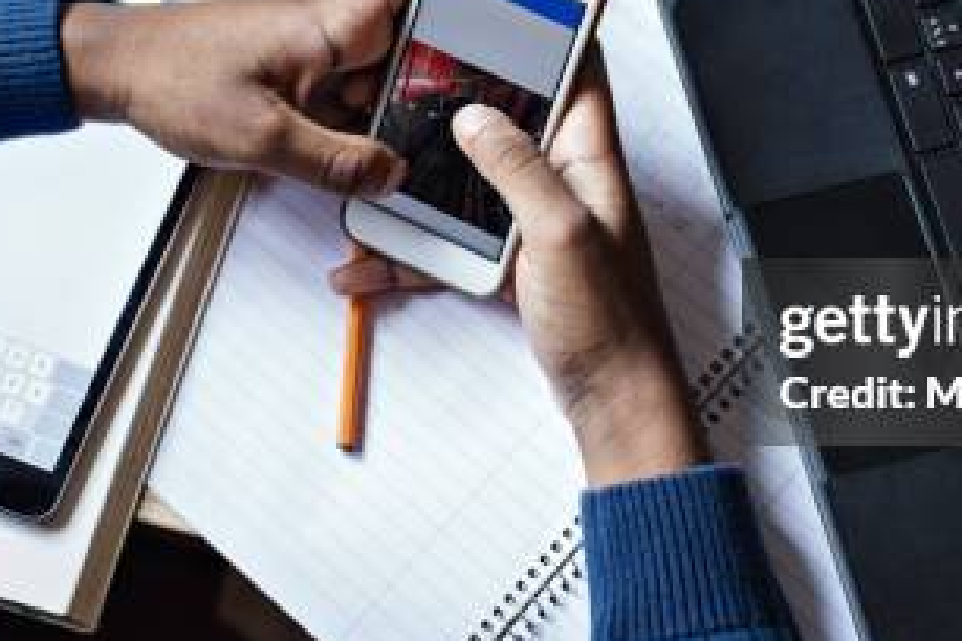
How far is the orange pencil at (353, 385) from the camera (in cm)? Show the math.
Edge pixels: (359, 297), (348, 455)
Real size across the view ≈ 7.1 cm
Size in the image = √((359 − 348)² + (455 − 297)²) = 158 px
Focal length ≈ 1540 px
Depth = focal length × real size ÷ size in the image = 1540 × 7.1 ÷ 158 = 69.2 cm
